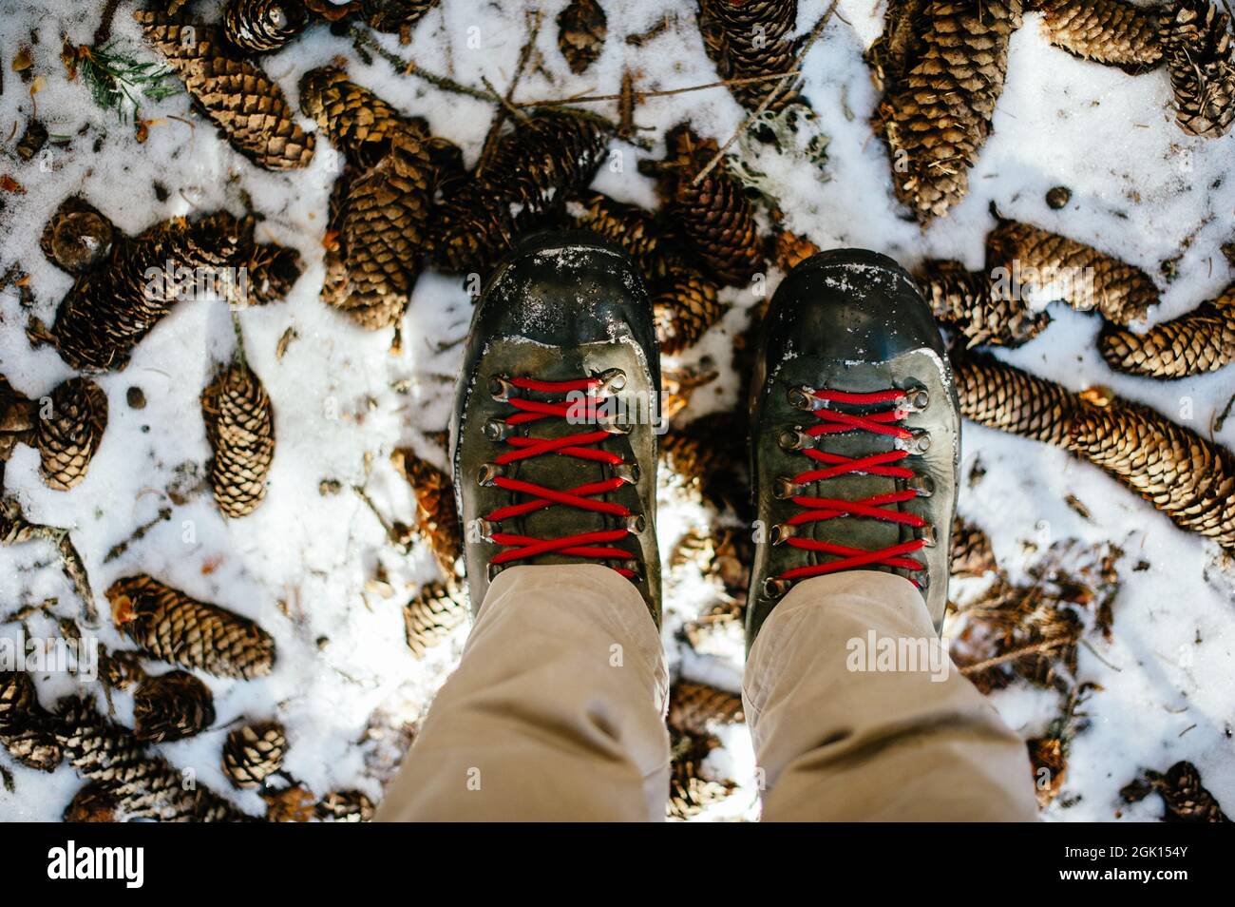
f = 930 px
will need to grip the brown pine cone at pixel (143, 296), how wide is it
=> Maybe 5.4 centimetres.
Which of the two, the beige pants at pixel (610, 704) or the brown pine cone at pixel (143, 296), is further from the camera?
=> Probably the brown pine cone.
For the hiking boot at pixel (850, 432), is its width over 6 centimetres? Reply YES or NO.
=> YES
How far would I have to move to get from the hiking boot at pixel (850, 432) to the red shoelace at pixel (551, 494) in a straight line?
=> That's roughly 17.9 centimetres.
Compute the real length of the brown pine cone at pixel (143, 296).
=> around 14.2 centimetres
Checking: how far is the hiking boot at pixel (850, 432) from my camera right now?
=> Roughly 54.6 centimetres from the viewpoint.
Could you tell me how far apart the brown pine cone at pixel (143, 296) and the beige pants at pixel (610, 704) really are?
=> Around 38.8 centimetres, point to point.
